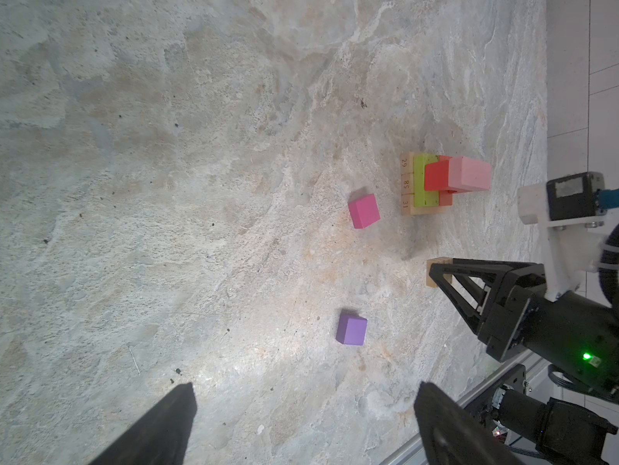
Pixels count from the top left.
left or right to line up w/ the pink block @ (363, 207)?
right

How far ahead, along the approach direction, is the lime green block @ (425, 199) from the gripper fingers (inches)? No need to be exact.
10 in in the pointing direction.

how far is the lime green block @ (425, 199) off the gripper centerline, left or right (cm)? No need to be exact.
15 cm to the right, approximately.

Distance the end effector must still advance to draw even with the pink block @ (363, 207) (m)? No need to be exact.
Around 0.22 m to go.

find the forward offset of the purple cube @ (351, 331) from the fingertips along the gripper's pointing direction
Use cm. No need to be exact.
16 cm ahead.

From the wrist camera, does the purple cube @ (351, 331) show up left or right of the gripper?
Looks like right.

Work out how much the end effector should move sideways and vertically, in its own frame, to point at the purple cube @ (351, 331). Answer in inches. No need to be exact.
It's 2 in to the right and 5 in down.

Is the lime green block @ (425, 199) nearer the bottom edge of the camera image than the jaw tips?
No.

